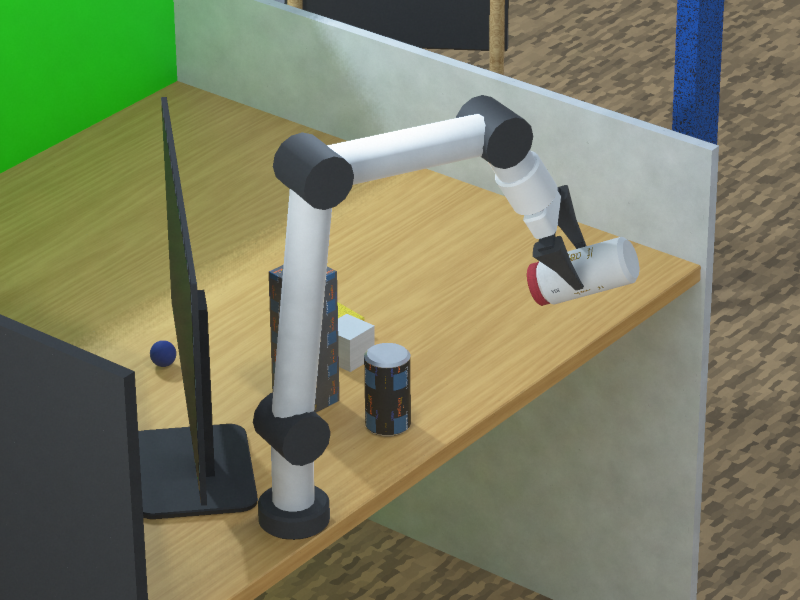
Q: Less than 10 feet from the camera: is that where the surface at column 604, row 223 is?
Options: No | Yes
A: No
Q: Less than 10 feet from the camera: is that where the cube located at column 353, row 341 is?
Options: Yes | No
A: No
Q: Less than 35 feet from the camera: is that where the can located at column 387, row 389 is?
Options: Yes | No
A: Yes
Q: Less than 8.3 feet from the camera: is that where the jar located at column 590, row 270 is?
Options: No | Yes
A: No
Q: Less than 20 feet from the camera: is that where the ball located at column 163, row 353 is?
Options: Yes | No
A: Yes
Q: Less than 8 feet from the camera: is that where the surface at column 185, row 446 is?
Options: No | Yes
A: No
